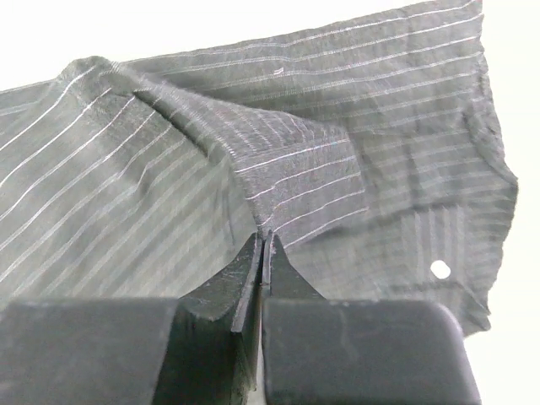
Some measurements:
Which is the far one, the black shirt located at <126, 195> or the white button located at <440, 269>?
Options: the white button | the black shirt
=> the white button
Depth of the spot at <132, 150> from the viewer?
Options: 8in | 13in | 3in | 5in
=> 8in
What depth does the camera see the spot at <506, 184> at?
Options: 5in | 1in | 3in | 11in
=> 11in
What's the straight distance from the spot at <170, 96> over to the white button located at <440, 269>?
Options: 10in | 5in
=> 10in
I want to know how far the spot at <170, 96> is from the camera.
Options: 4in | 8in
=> 8in
